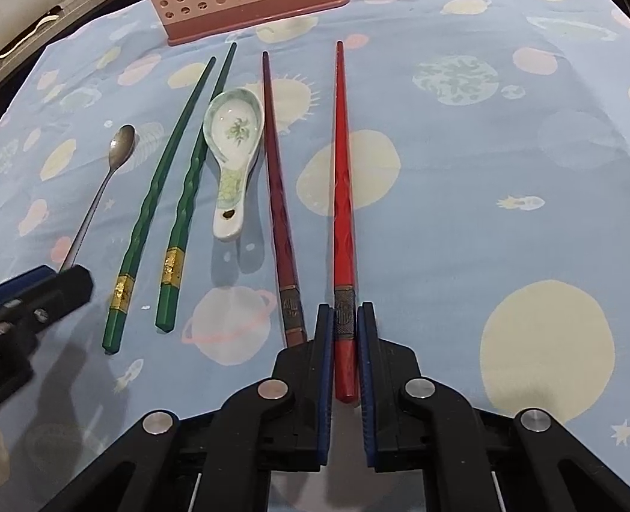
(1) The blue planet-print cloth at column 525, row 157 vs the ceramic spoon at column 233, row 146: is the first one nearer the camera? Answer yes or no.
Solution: Yes.
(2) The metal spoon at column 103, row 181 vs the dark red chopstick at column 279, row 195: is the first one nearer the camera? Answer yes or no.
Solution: No.
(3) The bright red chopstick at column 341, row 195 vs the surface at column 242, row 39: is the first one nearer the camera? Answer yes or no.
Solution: Yes.
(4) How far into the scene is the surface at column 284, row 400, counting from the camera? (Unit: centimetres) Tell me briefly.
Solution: From the viewpoint of this photo, the surface at column 284, row 400 is 8 cm away.
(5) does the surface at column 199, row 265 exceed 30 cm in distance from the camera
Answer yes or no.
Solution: No.
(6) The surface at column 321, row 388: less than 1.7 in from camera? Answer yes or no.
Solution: No.
